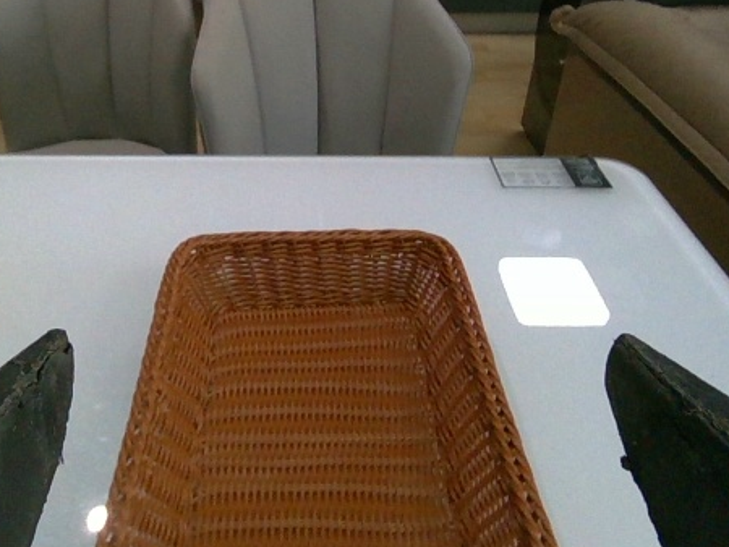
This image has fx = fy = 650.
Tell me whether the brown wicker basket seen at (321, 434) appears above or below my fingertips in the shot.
below
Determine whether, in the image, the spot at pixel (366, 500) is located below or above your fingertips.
below
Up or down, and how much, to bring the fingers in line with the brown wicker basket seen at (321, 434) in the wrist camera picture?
down by 306 millimeters
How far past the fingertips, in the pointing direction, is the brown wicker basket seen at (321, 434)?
244 millimeters
